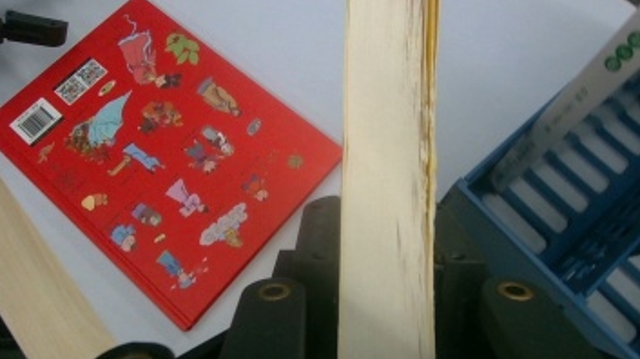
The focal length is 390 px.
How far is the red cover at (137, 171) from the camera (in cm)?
30.1
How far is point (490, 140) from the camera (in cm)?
31.6
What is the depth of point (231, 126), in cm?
31.1
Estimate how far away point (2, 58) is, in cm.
35.1
